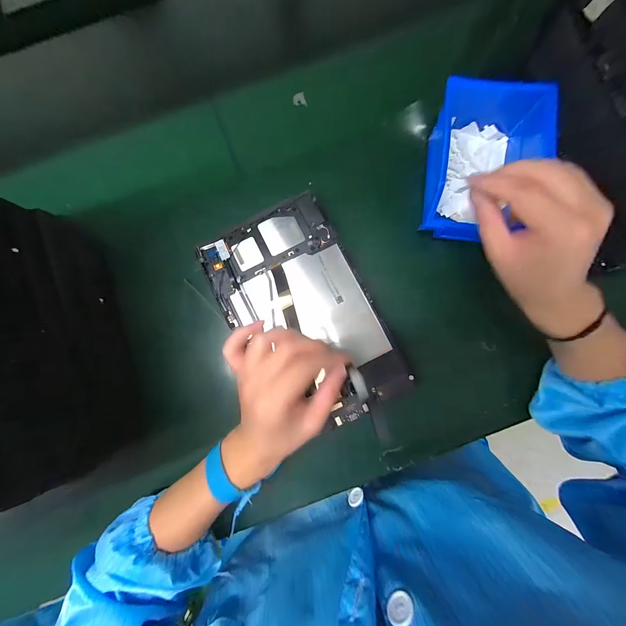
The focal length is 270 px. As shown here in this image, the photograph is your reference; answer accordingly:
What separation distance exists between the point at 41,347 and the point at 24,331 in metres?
0.019

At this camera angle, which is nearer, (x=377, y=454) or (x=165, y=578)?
(x=165, y=578)

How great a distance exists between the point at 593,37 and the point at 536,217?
196 mm

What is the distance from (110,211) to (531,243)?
1.468ft

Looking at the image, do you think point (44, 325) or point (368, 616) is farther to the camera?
point (44, 325)

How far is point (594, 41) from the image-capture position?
0.752 feet

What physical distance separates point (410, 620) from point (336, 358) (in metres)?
0.179

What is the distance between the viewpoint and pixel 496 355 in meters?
0.299

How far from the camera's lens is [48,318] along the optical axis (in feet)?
0.804

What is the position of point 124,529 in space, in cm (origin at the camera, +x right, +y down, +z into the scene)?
(-16.4, 18.9, 23.2)

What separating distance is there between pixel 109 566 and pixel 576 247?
0.431 meters

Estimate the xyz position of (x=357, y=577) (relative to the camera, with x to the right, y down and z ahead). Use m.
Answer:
(0.034, 0.201, 0.203)

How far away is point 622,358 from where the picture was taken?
0.233 metres

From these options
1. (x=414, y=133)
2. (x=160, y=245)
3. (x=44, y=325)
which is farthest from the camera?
(x=160, y=245)

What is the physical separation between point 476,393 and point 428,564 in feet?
0.563

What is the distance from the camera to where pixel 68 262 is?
0.279 meters

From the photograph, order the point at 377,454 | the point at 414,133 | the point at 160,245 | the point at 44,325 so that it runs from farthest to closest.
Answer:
the point at 160,245
the point at 414,133
the point at 377,454
the point at 44,325

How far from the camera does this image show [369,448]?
29.6 cm

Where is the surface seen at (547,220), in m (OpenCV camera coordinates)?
(0.161, -0.063, 0.182)

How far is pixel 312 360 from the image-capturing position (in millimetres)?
201

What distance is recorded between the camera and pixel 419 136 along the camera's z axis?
13.00 inches

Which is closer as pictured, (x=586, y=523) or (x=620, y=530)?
(x=620, y=530)

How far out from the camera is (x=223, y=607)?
0.772 ft
